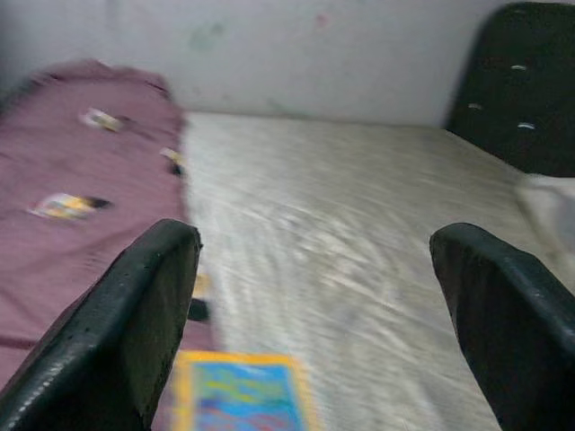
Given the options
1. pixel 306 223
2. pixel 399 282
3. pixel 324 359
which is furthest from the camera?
pixel 306 223

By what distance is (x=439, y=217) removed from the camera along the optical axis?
0.94 metres

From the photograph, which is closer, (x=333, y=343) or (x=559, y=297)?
(x=559, y=297)

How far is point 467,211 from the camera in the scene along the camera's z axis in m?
1.00

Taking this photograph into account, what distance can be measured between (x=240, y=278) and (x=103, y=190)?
0.38 m

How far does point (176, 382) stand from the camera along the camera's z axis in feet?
1.38

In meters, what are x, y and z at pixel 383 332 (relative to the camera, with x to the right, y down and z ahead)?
(0.151, 0.191, 0.575)

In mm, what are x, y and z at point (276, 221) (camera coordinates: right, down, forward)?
(-24, 22, 811)

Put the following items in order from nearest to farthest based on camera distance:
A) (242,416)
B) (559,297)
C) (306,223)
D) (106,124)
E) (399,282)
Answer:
(559,297)
(242,416)
(399,282)
(306,223)
(106,124)

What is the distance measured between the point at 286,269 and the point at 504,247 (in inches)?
23.84

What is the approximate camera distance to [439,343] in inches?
22.60

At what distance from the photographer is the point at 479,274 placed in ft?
0.26

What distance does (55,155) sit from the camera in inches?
34.65

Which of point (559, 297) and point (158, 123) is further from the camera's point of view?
point (158, 123)

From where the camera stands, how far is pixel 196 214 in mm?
793

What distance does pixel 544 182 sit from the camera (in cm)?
100.0

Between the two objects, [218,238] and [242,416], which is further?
[218,238]

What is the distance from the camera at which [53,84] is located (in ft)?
3.69

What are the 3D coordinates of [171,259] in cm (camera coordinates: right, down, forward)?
(-2.5, 1.1, 8.0)

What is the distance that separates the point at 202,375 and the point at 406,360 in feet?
0.97

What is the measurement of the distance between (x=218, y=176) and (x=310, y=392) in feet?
2.03

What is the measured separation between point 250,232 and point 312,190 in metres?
0.27

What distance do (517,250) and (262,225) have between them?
2.364 ft
